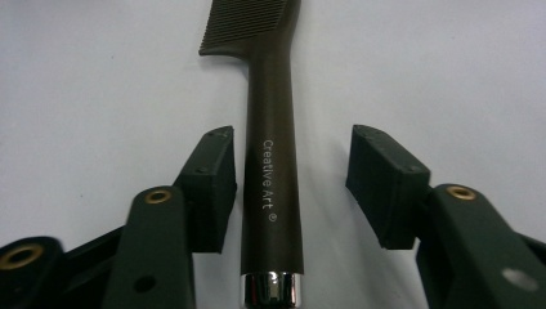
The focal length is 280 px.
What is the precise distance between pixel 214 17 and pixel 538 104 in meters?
0.155

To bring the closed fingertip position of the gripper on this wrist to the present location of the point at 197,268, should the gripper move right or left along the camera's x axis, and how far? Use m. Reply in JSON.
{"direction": "left", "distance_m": 0.035}

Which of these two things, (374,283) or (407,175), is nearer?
(407,175)

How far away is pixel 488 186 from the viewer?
10.1cm

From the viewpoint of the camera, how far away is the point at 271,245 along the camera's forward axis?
0.257ft

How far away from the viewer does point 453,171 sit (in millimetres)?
104

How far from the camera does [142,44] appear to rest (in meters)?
0.154

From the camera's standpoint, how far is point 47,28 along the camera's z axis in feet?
0.557

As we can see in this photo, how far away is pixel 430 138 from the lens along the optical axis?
0.367 feet

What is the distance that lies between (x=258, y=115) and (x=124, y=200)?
6.4cm

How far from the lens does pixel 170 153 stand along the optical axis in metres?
0.120

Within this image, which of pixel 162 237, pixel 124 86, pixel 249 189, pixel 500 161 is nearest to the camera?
pixel 162 237

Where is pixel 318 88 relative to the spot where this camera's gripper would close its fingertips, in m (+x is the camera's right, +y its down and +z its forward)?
(0.012, -0.037, 0.016)

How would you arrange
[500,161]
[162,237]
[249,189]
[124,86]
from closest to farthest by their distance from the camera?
[162,237], [249,189], [500,161], [124,86]

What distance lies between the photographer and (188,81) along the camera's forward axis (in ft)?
0.453

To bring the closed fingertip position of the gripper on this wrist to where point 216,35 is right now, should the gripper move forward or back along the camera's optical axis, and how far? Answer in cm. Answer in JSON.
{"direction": "forward", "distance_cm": 2.9}

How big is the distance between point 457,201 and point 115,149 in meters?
0.128

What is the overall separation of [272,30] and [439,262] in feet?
0.376

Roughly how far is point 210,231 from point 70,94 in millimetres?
122

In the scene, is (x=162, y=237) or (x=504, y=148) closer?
(x=162, y=237)

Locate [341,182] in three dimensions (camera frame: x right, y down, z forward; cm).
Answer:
(2.6, 1.1, 10.7)

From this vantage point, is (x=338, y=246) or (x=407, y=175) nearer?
(x=407, y=175)

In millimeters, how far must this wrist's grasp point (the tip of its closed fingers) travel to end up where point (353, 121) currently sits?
33

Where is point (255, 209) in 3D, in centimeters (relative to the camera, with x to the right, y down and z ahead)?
(-0.5, 1.6, 8.4)

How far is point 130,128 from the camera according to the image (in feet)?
0.422

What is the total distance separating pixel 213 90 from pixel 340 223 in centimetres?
8.3

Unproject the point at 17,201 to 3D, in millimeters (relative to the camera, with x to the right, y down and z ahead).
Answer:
(-108, 20, 118)
